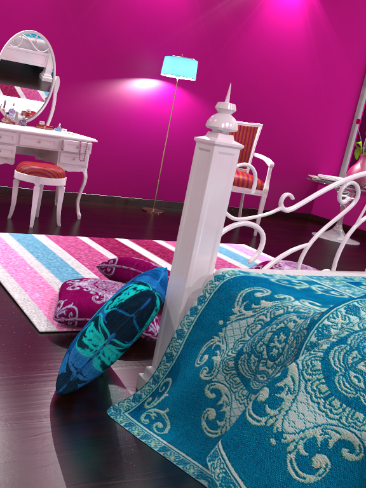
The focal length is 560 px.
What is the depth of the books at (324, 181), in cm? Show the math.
Edges: (312, 178), (332, 182)
Real span: about 18.3 cm
Span in pixels = sqrt((332 - 312)^2 + (182 - 178)^2) = 20 px
Distance = focal length * real span / span in pixels = 560 * 18.3 / 20 = 512.4 cm
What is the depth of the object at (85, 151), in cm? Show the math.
Edges: (84, 141), (82, 161)
Real span: about 14.0 cm
Span in pixels = sqrt((84 - 82)^2 + (161 - 141)^2) = 20 px
Distance = focal length * real span / span in pixels = 560 * 14.0 / 20 = 392.0 cm
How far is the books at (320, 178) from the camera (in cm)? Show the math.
Edges: (307, 176), (337, 180)
Real span: about 28.2 cm
Span in pixels = sqrt((337 - 307)^2 + (180 - 176)^2) = 30 px
Distance = focal length * real span / span in pixels = 560 * 28.2 / 30 = 526.4 cm
